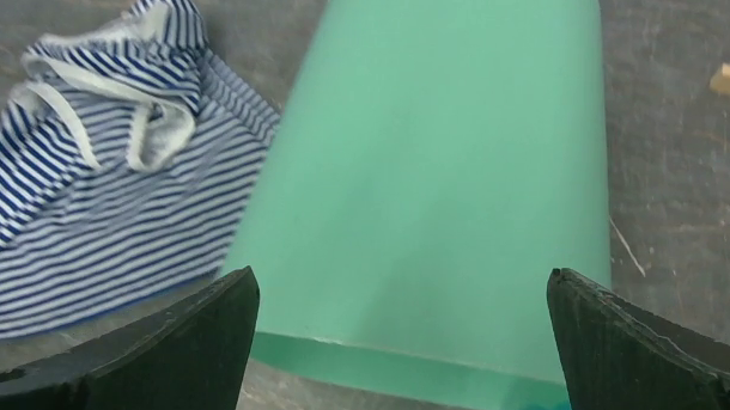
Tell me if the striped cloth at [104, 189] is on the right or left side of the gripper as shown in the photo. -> Left.
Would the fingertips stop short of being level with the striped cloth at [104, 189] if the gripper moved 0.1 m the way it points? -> Yes.
